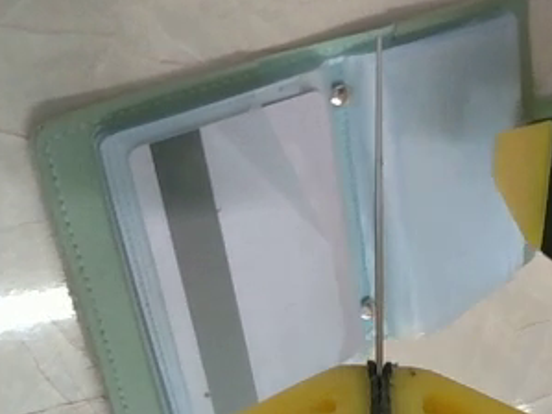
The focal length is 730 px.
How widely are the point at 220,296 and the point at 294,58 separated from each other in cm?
6.7

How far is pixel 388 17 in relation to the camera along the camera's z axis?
20.7cm

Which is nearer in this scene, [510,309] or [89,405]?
[89,405]

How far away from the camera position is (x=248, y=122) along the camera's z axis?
18.6 cm

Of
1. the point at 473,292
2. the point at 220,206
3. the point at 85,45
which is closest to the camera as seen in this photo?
the point at 85,45

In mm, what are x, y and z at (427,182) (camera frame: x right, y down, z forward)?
(47, -8, 223)

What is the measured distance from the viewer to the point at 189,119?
18.1 centimetres

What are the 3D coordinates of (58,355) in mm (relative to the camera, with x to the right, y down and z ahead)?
(-53, 36, 191)

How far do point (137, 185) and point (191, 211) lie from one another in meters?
0.015

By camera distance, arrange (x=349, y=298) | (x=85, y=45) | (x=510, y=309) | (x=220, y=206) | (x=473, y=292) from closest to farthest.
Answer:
(x=85, y=45)
(x=220, y=206)
(x=349, y=298)
(x=473, y=292)
(x=510, y=309)

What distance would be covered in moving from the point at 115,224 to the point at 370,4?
0.091 m

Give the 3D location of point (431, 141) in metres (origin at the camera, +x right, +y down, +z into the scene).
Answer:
(0.047, -0.020, 0.218)

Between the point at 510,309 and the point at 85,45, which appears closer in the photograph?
the point at 85,45

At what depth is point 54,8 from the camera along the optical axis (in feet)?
0.534

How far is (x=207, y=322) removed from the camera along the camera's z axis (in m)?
0.205

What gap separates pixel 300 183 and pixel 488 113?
2.89 inches

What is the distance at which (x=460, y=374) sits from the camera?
27.6 cm

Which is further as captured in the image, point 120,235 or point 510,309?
point 510,309

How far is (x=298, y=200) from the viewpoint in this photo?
20.0cm

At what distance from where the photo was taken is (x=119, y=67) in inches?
6.85

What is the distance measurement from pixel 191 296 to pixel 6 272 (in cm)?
4.6

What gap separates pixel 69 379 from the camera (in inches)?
7.68
